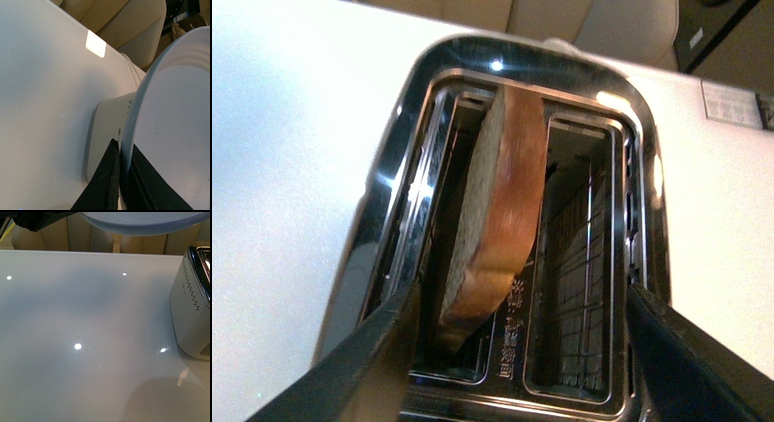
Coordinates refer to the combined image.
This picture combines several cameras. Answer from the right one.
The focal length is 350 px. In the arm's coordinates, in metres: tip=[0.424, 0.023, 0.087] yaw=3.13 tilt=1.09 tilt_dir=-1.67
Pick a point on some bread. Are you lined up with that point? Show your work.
Bread: at (497, 211)
Where the gripper would land, going straight down: (488, 336)
Error right in the picture ≈ -0.004 m
Error up in the picture ≈ 0.033 m
Picture right, in the arm's axes = (cos(yaw), sin(yaw)) = (cos(3.13), sin(3.13)) = (-1.000, 0.012)
Picture up, in the arm's axes = (-sin(yaw), cos(yaw)) = (-0.012, -1.000)
Move = error right · picture right + error up · picture up = -0.004 · (-1.000, 0.012) + 0.033 · (-0.012, -1.000) = (0.004, -0.033) m
New position = tip + move = (0.424, 0.023) + (0.004, -0.033) = (0.428, -0.010) m
Distance to move = √(0.004² + (-0.033)²) = 0.033 m
Lined up (within 0.02 m)? 0.033 ≥ 0.02, so no
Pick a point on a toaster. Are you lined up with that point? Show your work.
Toaster: at (431, 79)
Where the gripper would land, going straight down: (488, 336)
Error right in the picture ≈ -0.038 m
Error up in the picture ≈ 0.133 m
Picture right, in the arm's axes = (cos(yaw), sin(yaw)) = (cos(3.13), sin(3.13)) = (-1.000, 0.012)
Picture up, in the arm's axes = (-sin(yaw), cos(yaw)) = (-0.012, -1.000)
Move = error right · picture right + error up · picture up = -0.038 · (-1.000, 0.012) + 0.133 · (-0.012, -1.000) = (0.036, -0.133) m
New position = tip + move = (0.424, 0.023) + (0.036, -0.133) = (0.460, -0.110) m
Distance to move = √(0.036² + (-0.133)²) = 0.138 m
Lined up (within 0.02 m)? 0.138 ≥ 0.02, so no
